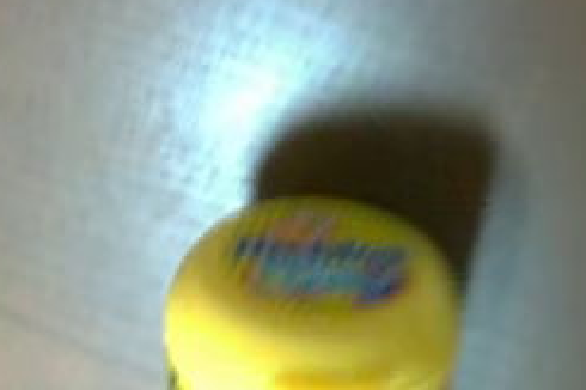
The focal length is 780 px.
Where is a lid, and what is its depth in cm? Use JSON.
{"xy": [312, 302], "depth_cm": 12.8}
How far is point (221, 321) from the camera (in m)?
0.126
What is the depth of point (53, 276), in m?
0.196
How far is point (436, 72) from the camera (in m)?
0.152
